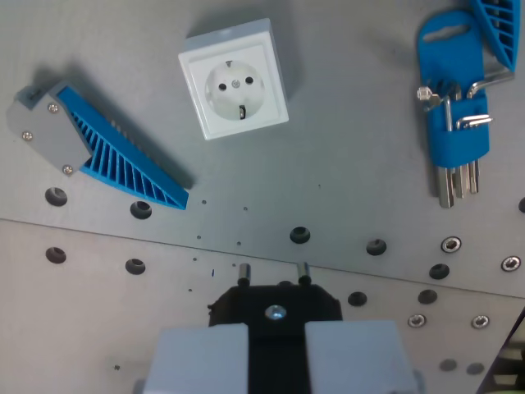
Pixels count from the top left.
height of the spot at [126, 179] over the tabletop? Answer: Roughly 3.2 centimeters
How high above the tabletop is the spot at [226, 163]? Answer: Roughly 0.0 centimeters
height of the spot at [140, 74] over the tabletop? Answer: Roughly 0.0 centimeters
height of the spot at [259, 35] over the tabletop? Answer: Roughly 4.8 centimeters
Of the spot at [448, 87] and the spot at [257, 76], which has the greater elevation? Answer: The spot at [257, 76]
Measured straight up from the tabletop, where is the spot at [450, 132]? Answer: Roughly 2.2 centimeters
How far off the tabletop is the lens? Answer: Roughly 36.6 centimeters
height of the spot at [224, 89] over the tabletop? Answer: Roughly 3.3 centimeters
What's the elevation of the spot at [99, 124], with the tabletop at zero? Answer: Roughly 2.2 centimeters
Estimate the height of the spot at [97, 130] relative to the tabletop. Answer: Roughly 3.1 centimeters
